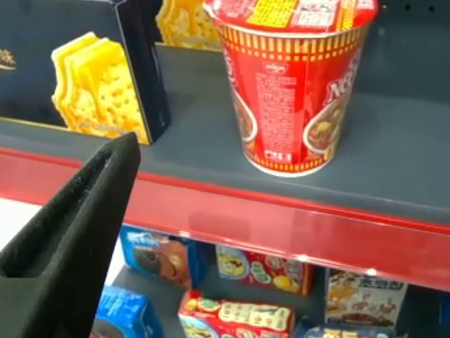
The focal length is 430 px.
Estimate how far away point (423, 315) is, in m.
0.61
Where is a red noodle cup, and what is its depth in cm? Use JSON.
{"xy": [295, 71], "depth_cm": 22.2}
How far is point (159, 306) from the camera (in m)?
0.64
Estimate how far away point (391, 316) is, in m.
0.59
